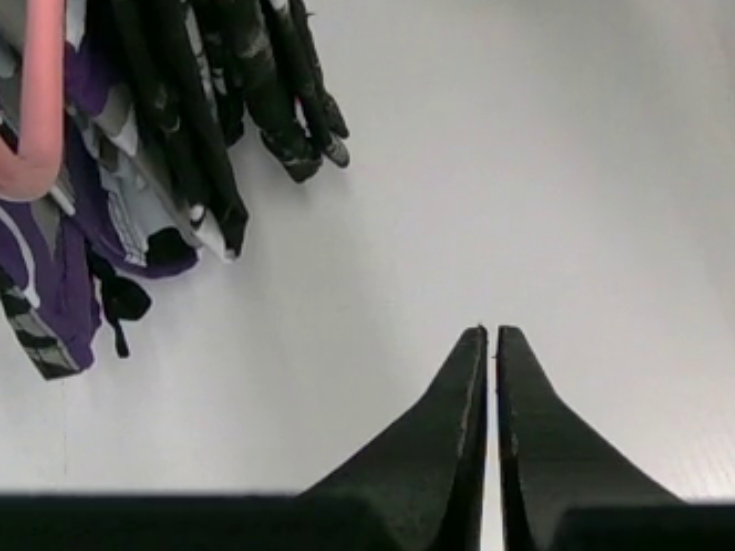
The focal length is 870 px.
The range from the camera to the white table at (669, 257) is 0.436 m.
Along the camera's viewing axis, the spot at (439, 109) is 0.475 m out.
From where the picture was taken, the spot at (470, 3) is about 0.498 m away.
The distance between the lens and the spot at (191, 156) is 0.315 m.
